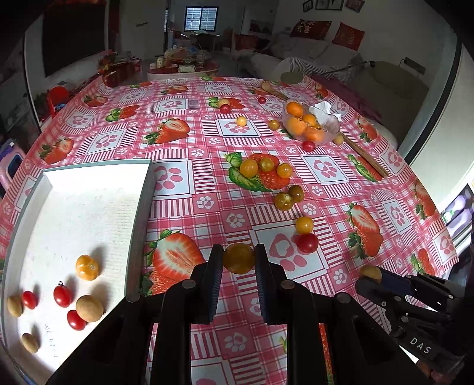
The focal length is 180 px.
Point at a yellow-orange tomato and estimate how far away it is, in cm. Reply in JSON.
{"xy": [238, 258], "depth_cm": 10.6}
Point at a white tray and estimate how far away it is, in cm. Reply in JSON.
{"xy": [142, 207], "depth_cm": 15.9}
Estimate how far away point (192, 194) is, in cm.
21.2
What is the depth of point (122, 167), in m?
0.185
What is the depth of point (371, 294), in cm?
11.6
